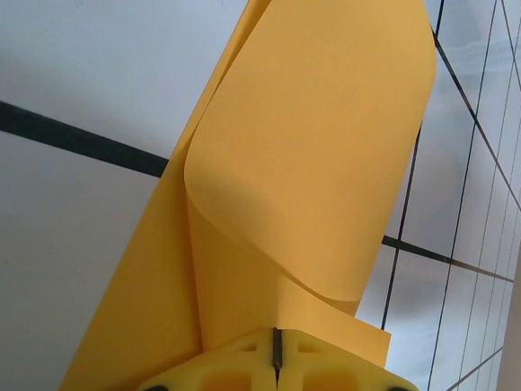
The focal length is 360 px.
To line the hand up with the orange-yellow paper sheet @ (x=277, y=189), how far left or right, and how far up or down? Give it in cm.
Relative to where the gripper currently aims, the orange-yellow paper sheet @ (x=277, y=189) lies 0.0 cm left and 3.7 cm up.
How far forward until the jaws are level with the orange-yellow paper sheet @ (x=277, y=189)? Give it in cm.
The orange-yellow paper sheet @ (x=277, y=189) lies ahead of the gripper tips, along the gripper axis, by 2.0 cm.
